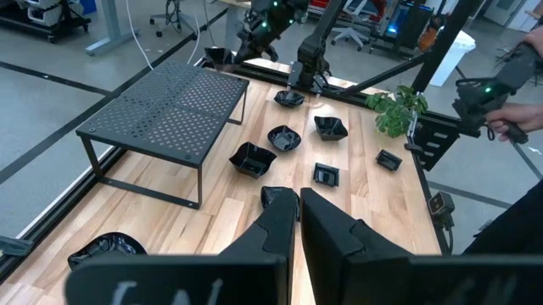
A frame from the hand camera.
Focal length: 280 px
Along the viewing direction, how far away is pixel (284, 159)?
69.2 cm
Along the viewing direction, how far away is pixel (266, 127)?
77.5 cm
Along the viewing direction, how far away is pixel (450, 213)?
60.7 cm
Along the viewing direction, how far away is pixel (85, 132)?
44.7 cm
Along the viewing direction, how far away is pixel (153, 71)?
62.0 cm
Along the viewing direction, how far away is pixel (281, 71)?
101.5 cm
